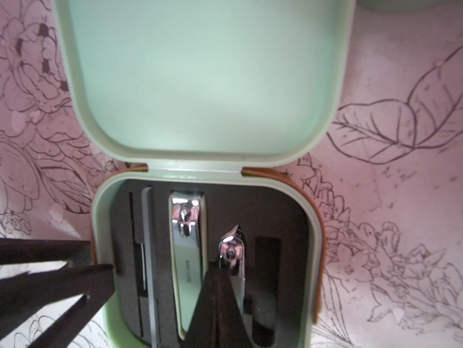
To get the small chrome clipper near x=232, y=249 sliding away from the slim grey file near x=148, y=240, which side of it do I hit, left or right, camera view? left
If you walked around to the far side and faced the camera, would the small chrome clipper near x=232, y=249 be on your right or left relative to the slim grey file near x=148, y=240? left
